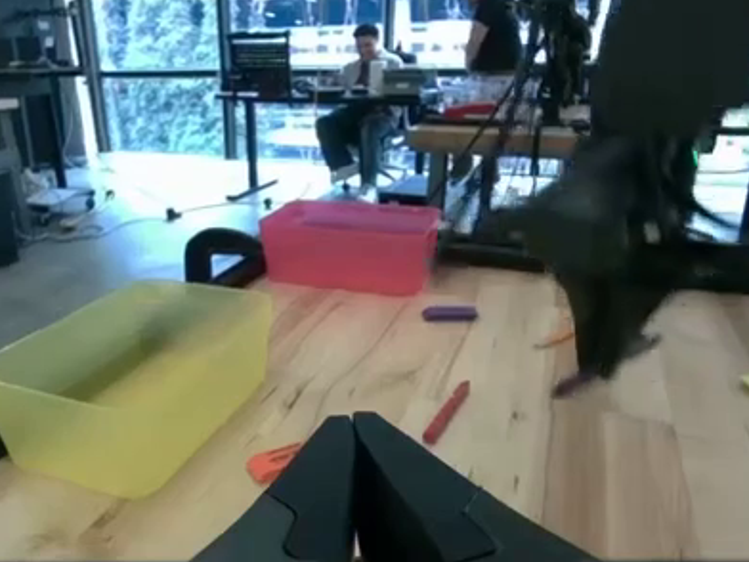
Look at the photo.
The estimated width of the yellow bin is 19.2 cm.
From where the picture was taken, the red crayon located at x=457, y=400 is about 45.1 cm away.
